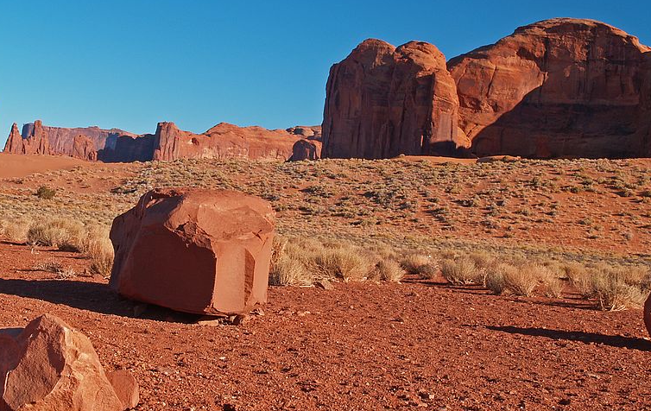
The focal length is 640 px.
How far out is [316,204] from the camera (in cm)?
4630

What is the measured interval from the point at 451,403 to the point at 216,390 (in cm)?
201

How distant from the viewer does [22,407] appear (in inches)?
155

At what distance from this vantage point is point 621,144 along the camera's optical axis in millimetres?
76778

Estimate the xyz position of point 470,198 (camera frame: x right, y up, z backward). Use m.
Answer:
(10.05, 0.50, -44.75)

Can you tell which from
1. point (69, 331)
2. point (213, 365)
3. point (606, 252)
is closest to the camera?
point (69, 331)

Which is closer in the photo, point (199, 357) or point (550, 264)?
point (199, 357)

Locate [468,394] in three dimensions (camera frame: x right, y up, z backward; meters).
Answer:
(1.30, -1.72, -5.84)

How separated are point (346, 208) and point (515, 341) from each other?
116 feet

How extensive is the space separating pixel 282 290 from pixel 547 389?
21.6 ft

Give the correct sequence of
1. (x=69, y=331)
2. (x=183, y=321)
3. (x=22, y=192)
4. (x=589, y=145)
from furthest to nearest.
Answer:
(x=589, y=145)
(x=22, y=192)
(x=183, y=321)
(x=69, y=331)

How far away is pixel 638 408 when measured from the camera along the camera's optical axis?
18.7ft

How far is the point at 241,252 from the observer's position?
28.5 ft

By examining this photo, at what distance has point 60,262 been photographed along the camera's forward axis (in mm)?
13156

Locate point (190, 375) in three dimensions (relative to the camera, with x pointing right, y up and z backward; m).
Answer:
(-1.23, -1.55, -5.78)

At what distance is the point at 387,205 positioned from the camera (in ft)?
144

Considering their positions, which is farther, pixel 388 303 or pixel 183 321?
pixel 388 303

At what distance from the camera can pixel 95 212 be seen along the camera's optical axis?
3622 cm

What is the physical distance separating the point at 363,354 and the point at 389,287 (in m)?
6.38

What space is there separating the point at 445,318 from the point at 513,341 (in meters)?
1.71

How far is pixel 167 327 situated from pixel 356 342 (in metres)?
2.40

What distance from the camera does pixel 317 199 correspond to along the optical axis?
4766 cm

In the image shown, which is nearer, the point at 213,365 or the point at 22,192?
the point at 213,365
